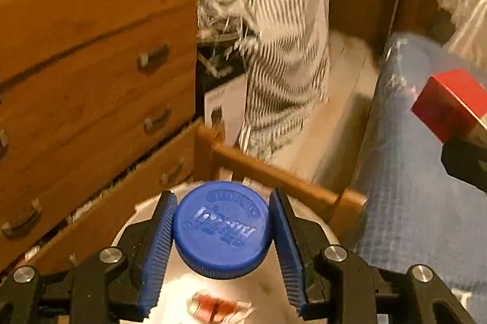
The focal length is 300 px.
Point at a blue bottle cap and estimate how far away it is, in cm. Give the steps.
Location: (220, 235)
Edge pixels: (172, 230), (272, 230)
Size in the image = 272 - 172 = 100 px
Actual size ≈ 3.5 cm
Depth = focal length * actual size / size in the image = 300 * 3.5 / 100 = 10.5 cm
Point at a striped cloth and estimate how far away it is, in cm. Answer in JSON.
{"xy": [270, 1], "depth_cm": 105.6}
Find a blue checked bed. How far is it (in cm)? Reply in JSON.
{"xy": [424, 195], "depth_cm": 35.6}
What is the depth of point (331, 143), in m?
1.175
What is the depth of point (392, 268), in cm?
26.0
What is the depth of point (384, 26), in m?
2.117
